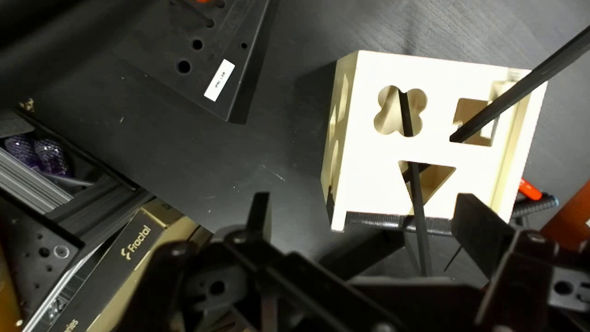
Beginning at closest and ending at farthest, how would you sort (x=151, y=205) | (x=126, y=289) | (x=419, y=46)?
(x=419, y=46), (x=151, y=205), (x=126, y=289)

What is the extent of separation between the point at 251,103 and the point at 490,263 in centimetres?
30.4

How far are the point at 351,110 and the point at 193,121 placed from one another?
8.43 inches

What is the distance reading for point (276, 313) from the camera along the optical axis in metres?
0.099

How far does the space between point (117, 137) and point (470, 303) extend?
40.6 centimetres

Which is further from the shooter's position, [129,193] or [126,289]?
[126,289]

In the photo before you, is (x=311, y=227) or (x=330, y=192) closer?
(x=330, y=192)

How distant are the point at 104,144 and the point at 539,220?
0.533 meters

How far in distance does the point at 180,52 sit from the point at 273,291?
0.988 ft

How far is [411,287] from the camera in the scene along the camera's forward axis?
0.308ft

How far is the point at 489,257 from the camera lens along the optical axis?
130 mm

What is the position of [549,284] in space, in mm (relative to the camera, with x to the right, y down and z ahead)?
(64, 30, 87)

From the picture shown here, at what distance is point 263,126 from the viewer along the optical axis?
1.284 feet

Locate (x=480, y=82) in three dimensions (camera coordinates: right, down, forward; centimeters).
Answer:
(13.2, -6.1, 24.5)

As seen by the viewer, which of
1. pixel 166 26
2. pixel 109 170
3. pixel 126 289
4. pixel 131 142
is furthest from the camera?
pixel 126 289

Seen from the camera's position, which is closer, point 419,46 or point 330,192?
point 330,192

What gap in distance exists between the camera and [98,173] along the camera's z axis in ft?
1.492

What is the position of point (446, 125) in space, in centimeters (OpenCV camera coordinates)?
(11.4, -3.2, 25.8)

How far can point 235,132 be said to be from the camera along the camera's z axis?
0.394m

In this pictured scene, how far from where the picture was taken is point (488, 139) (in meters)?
0.272

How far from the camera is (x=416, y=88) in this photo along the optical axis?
9.98 inches

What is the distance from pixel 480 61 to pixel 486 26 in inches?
1.39

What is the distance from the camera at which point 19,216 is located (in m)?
0.332
